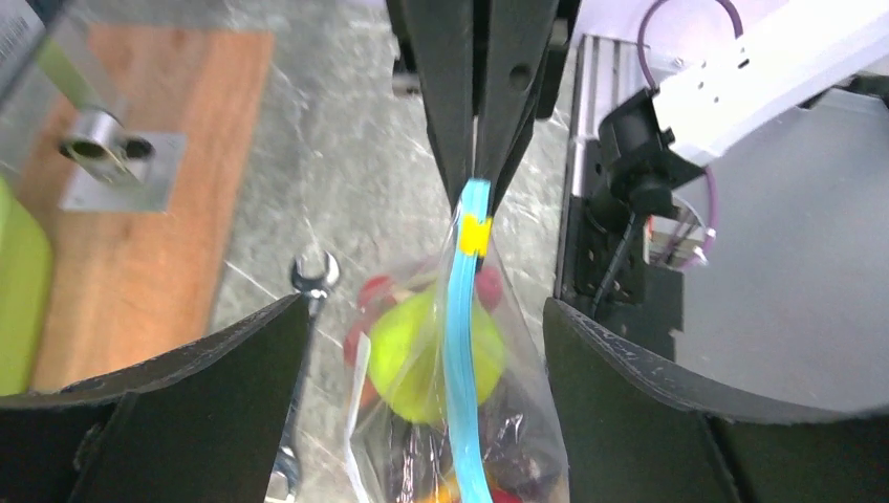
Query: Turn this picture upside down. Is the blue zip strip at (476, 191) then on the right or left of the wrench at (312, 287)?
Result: left
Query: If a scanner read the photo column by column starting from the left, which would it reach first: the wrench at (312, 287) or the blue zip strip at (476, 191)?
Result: the wrench
